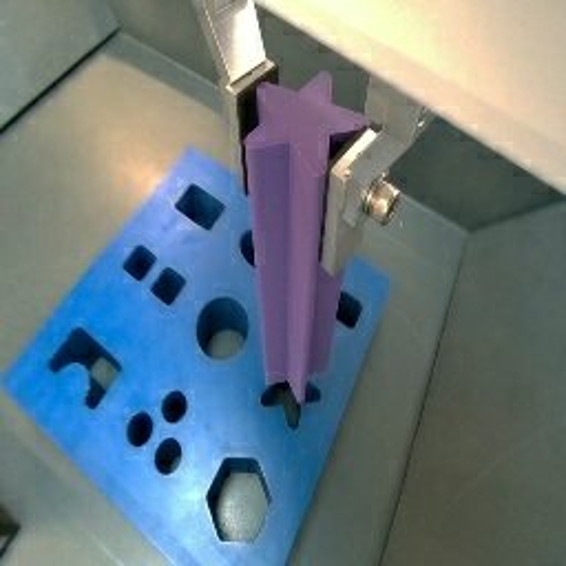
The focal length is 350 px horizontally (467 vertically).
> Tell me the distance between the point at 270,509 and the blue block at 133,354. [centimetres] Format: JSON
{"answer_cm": 13.7}
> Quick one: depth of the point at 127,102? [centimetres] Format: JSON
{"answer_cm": 45.8}
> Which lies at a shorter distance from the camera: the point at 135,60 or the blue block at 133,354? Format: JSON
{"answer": "blue block at 133,354"}
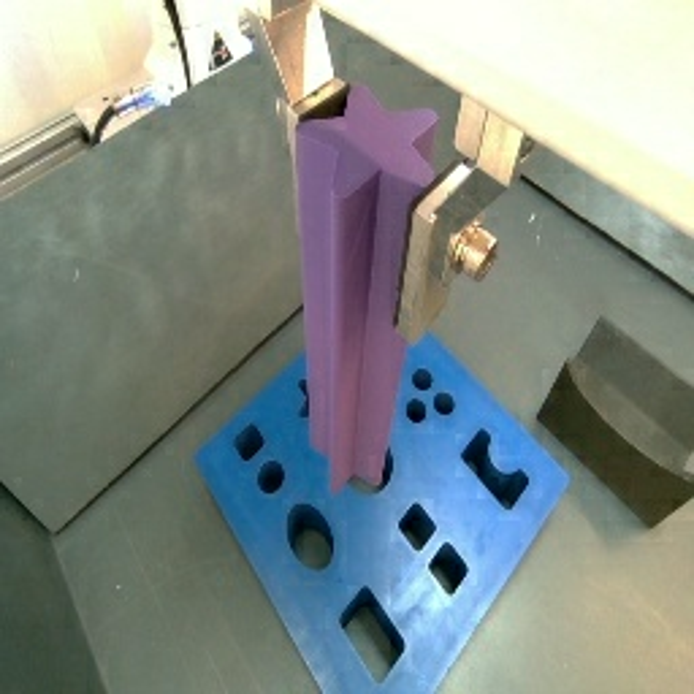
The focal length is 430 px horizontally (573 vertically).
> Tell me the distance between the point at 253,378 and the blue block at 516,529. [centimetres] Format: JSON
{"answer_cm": 28.5}
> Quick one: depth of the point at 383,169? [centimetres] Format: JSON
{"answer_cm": 12.1}
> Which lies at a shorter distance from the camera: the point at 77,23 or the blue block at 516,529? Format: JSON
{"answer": "blue block at 516,529"}
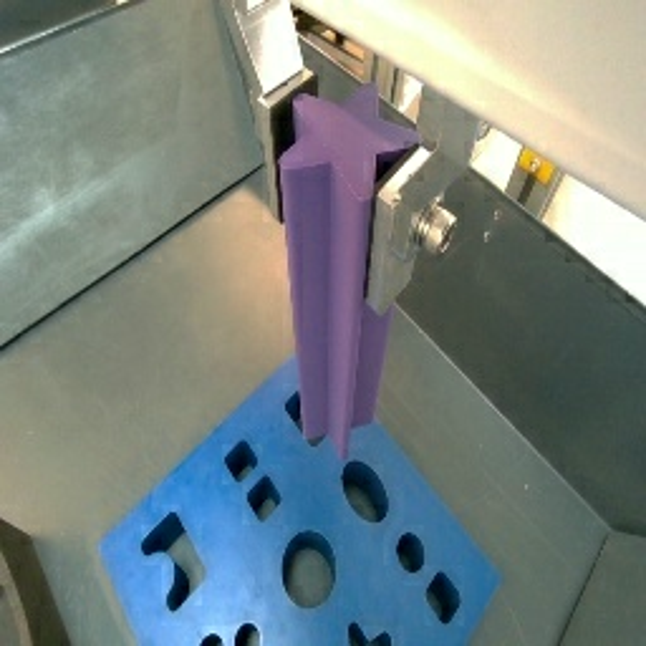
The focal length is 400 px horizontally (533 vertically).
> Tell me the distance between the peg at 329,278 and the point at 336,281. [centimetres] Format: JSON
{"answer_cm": 0.6}
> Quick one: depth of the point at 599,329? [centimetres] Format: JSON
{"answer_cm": 32.3}
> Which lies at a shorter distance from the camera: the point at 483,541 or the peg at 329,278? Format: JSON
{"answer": "peg at 329,278"}
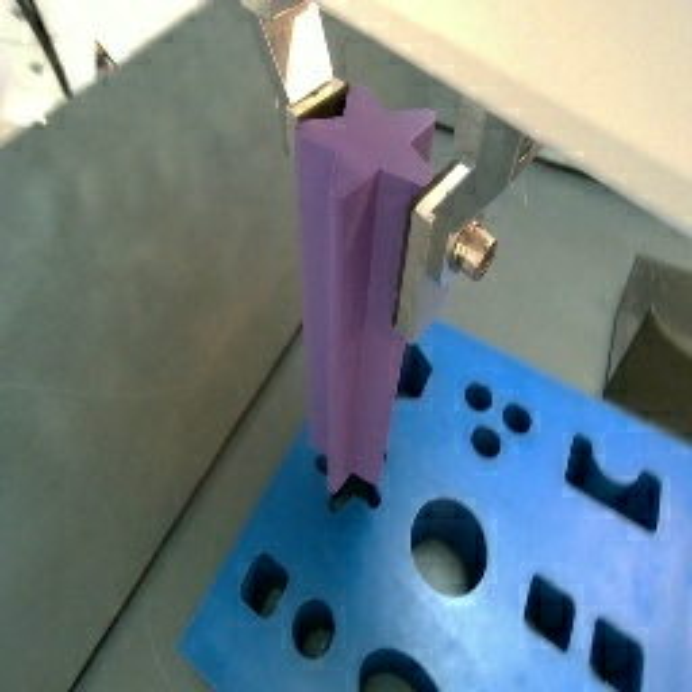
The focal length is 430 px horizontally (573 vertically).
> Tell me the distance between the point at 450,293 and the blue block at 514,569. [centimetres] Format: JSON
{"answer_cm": 22.1}
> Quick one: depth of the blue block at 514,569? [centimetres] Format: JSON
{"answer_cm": 23.5}
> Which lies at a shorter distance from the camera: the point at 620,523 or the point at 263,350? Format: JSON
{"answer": "point at 620,523"}
